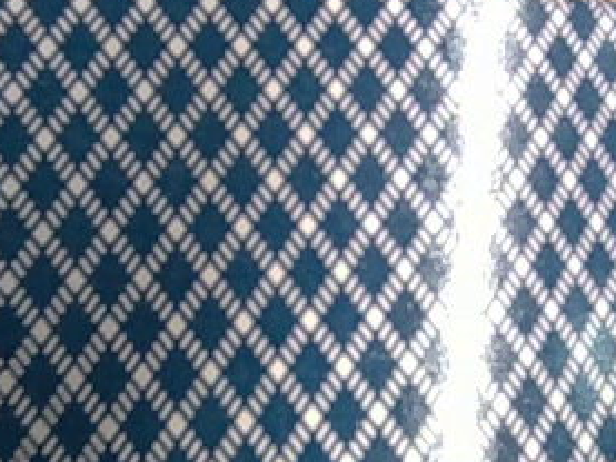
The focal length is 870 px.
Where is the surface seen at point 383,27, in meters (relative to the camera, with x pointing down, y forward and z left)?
(-0.014, 0.060, -0.005)

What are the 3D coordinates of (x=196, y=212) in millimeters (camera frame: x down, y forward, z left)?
(-1, 59, 7)

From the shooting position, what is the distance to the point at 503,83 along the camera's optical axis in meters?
0.06

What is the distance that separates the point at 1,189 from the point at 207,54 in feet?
0.06

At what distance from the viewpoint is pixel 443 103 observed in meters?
0.06

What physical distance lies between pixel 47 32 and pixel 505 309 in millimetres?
37

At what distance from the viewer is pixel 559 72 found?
0.06m

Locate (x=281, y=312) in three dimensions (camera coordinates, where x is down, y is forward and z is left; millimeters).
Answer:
(5, 57, 2)

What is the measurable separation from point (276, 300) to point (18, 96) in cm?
2.3

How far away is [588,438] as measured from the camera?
0.06m

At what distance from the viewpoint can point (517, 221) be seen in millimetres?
59

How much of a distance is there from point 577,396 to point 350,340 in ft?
0.06

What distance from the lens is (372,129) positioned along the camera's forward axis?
2.30 inches

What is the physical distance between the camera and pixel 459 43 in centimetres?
6.0

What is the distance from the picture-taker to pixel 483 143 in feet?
0.19

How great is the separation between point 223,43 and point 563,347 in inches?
1.24

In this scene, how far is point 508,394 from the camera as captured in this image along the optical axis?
2.26 inches

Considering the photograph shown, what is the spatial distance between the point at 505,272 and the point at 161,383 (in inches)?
0.93
